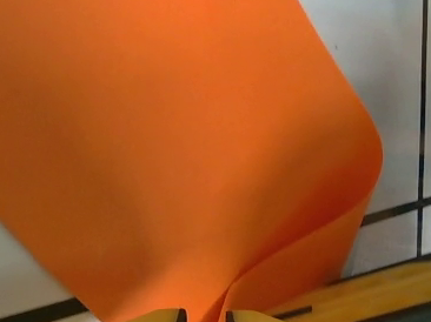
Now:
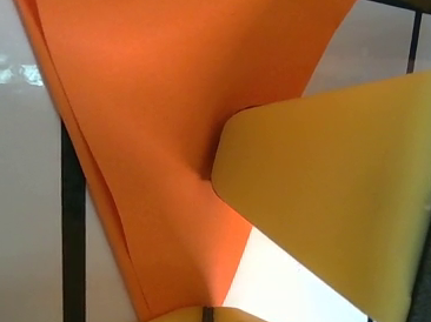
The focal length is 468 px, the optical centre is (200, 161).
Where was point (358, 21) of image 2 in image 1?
[379, 235]
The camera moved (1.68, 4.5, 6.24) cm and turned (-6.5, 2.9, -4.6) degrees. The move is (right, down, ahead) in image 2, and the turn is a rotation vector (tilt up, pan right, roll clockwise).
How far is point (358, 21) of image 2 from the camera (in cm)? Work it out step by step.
In image 1: (379, 235)
Lens distortion: small
Corrected for the turn = (379, 235) rotated by (6.5, -2.9, 4.6) degrees = (346, 193)
Shift in y = 193 - 21 = 172 px
Pixels from centre = 193 - 161 = 32 px
Depth = (focal length * move down - pixels from centre * move ahead) / shift = (468 * 4.5 - 32 * 6.24) / 172 = (2106 - 199.68) / 172 = 1906.32 / 172 = 11.1 cm
